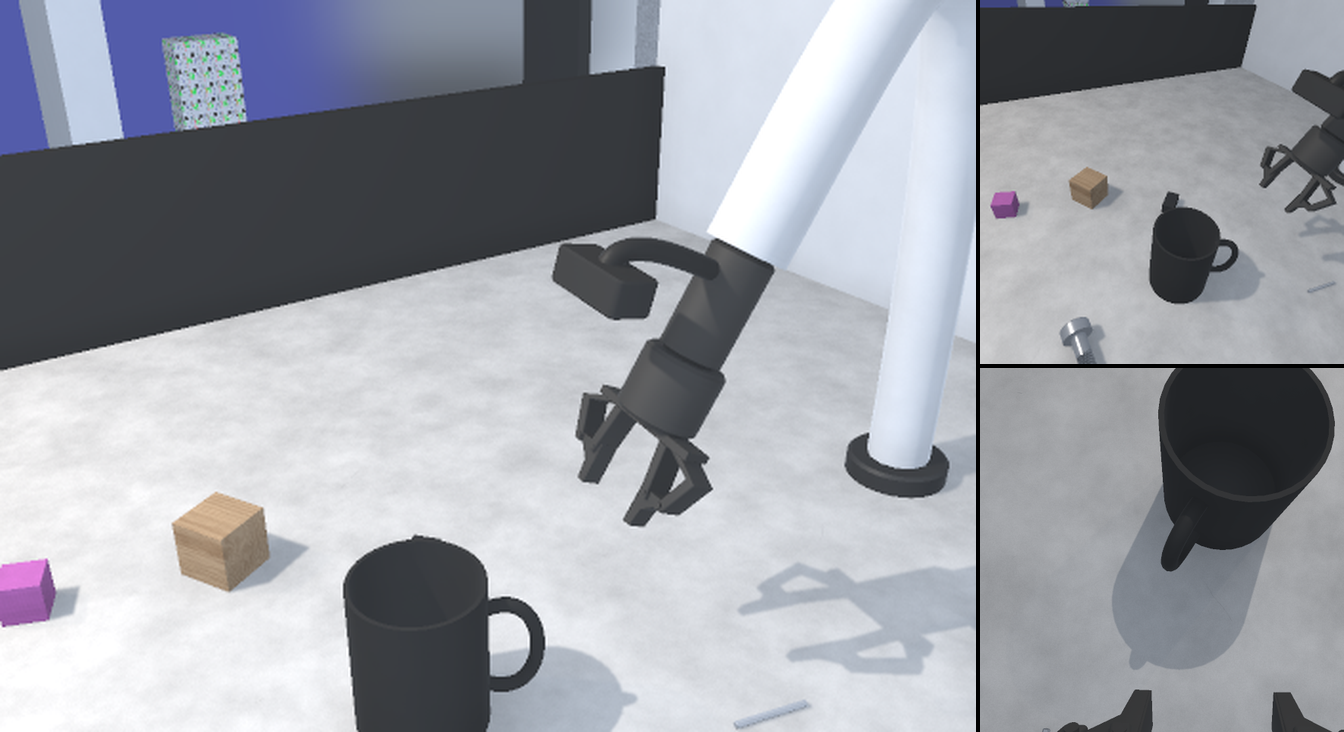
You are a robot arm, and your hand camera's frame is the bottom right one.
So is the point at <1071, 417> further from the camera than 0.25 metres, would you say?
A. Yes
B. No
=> A.
